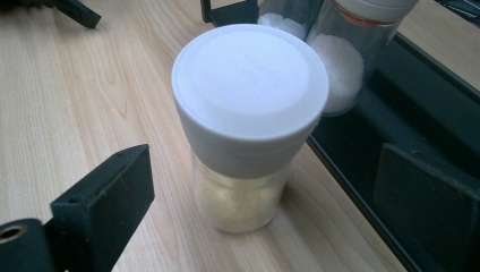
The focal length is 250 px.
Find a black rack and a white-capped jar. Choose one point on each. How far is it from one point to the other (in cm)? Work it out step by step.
Black rack: pixel (362, 141), depth ~ 22.3 cm
White-capped jar: pixel (249, 124), depth ~ 7.5 cm
Difference in the image plane ~ 11.0 cm
Depth difference = 22.3 - 7.5 = 14.8 cm
Total distance = sqrt(difference in the image plane**2 + depth difference**2) = sqrt(11.0**2 + 14.8**2) = 18.4 cm
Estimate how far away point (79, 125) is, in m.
0.228
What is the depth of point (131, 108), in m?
0.240
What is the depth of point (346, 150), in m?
0.217
